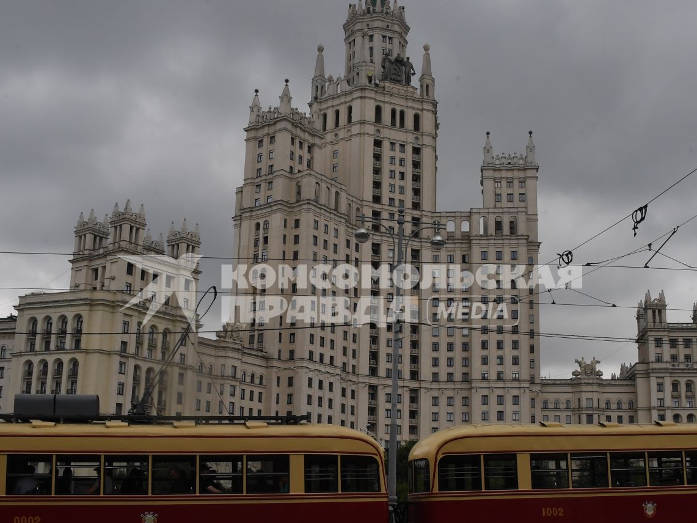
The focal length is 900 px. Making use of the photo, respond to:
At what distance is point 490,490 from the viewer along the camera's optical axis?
68.5ft

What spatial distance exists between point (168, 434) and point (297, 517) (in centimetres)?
334

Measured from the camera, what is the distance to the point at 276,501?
63.5 ft

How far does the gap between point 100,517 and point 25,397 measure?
4.04 meters

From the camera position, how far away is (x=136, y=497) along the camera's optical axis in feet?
62.5

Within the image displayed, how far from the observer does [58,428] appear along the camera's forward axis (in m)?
19.2

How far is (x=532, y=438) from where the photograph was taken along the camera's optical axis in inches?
840

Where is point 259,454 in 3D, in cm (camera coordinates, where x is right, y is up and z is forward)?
(-195, -423, 1964)

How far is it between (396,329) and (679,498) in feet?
50.5

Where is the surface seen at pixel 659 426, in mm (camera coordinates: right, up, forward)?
(7627, -4053, 22044)

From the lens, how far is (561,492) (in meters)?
21.0

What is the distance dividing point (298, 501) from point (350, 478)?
4.23ft

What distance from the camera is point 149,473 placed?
63.1 feet

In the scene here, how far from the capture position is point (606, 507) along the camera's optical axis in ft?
69.1

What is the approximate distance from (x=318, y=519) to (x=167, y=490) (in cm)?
331

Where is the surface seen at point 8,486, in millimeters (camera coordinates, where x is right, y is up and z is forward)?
(-7128, -4715, 18768)

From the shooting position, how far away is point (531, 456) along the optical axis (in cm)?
2122

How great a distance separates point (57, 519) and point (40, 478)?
96 centimetres
